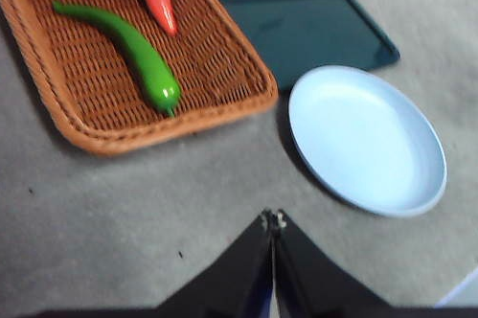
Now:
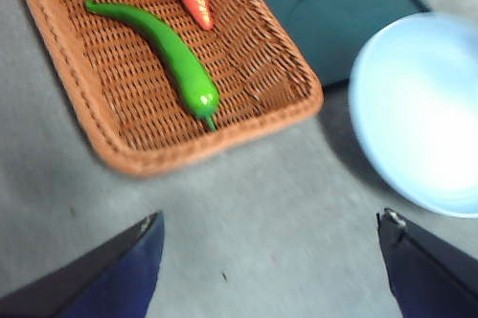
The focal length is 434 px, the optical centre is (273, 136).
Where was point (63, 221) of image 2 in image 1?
[22, 200]
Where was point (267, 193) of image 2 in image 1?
[224, 183]
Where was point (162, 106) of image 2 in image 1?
[124, 99]
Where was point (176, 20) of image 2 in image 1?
[141, 24]
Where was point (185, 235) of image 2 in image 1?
[143, 217]
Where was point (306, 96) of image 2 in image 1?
[262, 91]
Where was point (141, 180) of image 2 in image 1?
[101, 164]
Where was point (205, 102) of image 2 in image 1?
[166, 94]
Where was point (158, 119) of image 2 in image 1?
[120, 110]
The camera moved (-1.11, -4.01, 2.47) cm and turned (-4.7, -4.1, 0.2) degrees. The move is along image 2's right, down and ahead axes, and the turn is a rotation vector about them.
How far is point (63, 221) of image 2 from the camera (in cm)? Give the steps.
In image 1: (22, 200)
Lens distortion: small
Corrected for the turn = (22, 200) rotated by (4.7, 4.1, -0.2) degrees = (64, 163)
Shift in y = 163 − 221 = -58 px
Pixels from centre = 163 − 136 = 27 px
Depth = (focal length × move down − pixels from centre × move ahead) ÷ shift = (434 × (-4.01) − 27 × 2.47) ÷ (-58) = (-1740.34 − 66.69) ÷ (-58) = -1807.03 ÷ (-58) = 31.2 cm
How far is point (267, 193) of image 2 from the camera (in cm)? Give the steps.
In image 1: (224, 183)
Lens distortion: small
Corrected for the turn = (224, 183) rotated by (4.7, 4.1, -0.2) degrees = (256, 147)
Shift in y = 147 − 193 = -46 px
Pixels from centre = 147 − 136 = 11 px
Depth = (focal length × move down − pixels from centre × move ahead) ÷ shift = (434 × (-4.01) − 11 × 2.47) ÷ (-46) = (-1740.34 − 27.17) ÷ (-46) = -1767.51 ÷ (-46) = 38.4 cm
